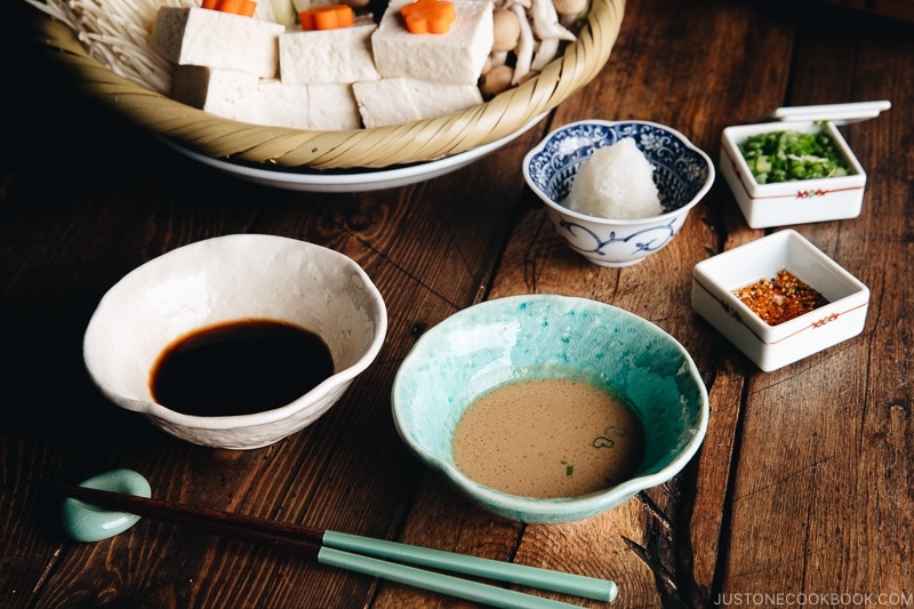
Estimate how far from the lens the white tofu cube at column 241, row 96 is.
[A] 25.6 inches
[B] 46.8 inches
[A]
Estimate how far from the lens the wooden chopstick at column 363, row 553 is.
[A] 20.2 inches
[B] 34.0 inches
[A]
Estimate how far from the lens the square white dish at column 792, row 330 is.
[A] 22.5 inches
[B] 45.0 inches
[A]
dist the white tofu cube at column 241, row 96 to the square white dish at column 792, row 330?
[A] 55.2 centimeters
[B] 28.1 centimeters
[B]
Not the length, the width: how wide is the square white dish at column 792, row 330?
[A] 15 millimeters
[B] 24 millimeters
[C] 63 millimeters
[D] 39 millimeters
[C]
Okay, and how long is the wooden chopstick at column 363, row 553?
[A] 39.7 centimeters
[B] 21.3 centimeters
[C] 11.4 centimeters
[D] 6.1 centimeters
[B]
